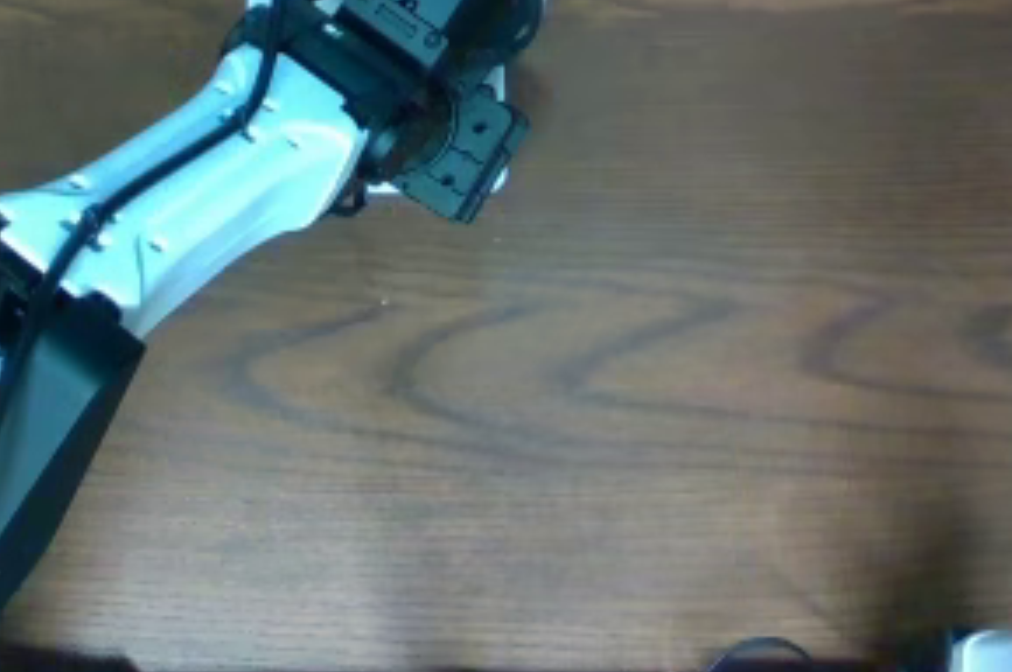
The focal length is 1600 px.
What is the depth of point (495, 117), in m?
0.802
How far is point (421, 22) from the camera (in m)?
0.692
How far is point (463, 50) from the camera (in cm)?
72.0
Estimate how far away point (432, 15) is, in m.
0.690
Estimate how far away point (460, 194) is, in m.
0.805
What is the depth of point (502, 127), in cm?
80.1
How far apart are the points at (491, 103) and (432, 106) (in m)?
0.062
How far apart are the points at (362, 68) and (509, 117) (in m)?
0.178
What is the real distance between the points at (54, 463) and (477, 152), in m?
0.390
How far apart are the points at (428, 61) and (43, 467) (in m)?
0.294
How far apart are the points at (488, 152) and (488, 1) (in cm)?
11.3
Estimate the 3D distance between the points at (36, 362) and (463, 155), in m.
0.386
